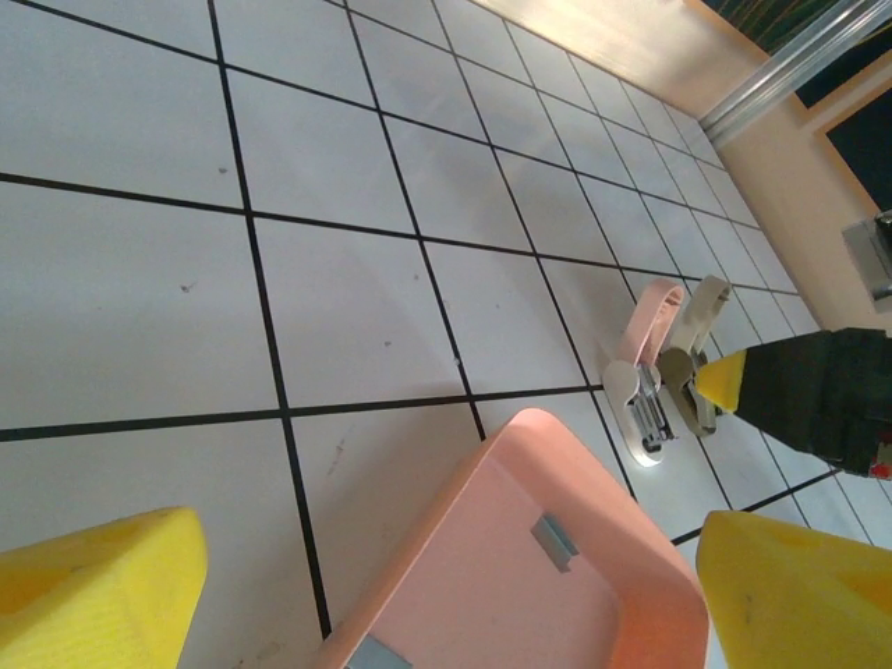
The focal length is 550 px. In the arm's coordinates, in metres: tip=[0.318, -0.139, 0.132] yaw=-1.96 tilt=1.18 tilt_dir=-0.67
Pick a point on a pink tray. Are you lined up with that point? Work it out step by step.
Pink tray: pixel (471, 593)
Where the gripper would land if lowered straight down: (232, 630)
Error right in the image: about 0.095 m
Error up in the image: about 0.023 m
Image right, in the arm's axes = (cos(yaw), sin(yaw)) = (cos(-1.96), sin(-1.96)) = (-0.379, -0.925)
Image up, in the arm's axes = (-sin(yaw), cos(yaw)) = (0.925, -0.379)
Move = error right * image right + error up * image up = 0.095 * (-0.379, -0.925) + 0.023 * (0.925, -0.379) = (-0.015, -0.097) m
Goal = tip + move = (0.318, -0.139) + (-0.015, -0.097) = (0.303, -0.236) m
Distance to move = sqrt((-0.015)^2 + (-0.097)^2) = 0.098 m
Lined up (within 0.02 m)? 0.098 >= 0.02, so no
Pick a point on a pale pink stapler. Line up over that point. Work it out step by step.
Pale pink stapler: pixel (633, 382)
Where the gripper would land if lowered straight down: (232, 630)
Error right in the image: about 0.204 m
Error up in the image: about 0.152 m
Image right, in the arm's axes = (cos(yaw), sin(yaw)) = (cos(-1.96), sin(-1.96)) = (-0.379, -0.925)
Image up, in the arm's axes = (-sin(yaw), cos(yaw)) = (0.925, -0.379)
Move = error right * image right + error up * image up = 0.204 * (-0.379, -0.925) + 0.152 * (0.925, -0.379) = (0.063, -0.246) m
Goal = tip + move = (0.318, -0.139) + (0.063, -0.246) = (0.381, -0.385) m
Distance to move = sqrt(0.063^2 + (-0.246)^2) = 0.254 m
Lined up before the move (within 0.02 m)? 0.254 >= 0.02, so no
